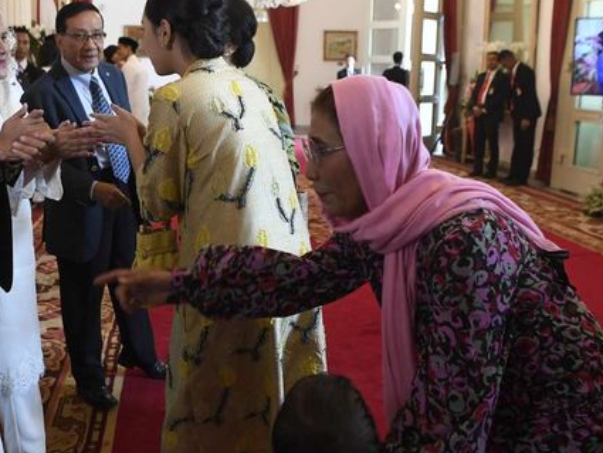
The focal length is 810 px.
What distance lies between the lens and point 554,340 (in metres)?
1.33

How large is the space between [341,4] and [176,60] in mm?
14923

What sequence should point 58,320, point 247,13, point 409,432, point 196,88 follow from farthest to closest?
point 58,320, point 247,13, point 196,88, point 409,432

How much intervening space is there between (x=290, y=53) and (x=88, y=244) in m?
13.6

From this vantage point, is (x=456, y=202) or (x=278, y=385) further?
(x=278, y=385)

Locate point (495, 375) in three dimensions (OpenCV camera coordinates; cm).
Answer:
(29, 22, 126)

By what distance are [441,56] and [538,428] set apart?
1192 centimetres

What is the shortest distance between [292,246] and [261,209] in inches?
6.5

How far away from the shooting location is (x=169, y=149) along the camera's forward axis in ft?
6.35

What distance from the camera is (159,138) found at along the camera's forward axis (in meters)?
1.93

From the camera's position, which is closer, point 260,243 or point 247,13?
point 260,243

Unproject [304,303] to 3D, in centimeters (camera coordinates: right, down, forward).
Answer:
(0, 15, 155)

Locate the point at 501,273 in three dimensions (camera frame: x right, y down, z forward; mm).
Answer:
(296, 70, 1254)

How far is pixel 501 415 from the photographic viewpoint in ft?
4.55

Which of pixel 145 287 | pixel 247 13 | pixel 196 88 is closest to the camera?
pixel 145 287

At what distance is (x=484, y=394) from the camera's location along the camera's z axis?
1.25 m

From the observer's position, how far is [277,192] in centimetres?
207

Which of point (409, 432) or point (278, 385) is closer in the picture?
point (409, 432)

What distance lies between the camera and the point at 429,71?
13.2 meters

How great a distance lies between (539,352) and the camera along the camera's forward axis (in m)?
1.33

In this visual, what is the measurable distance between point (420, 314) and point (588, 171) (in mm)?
8373

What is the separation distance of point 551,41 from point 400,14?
13.8ft

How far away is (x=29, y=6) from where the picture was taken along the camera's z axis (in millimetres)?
8102
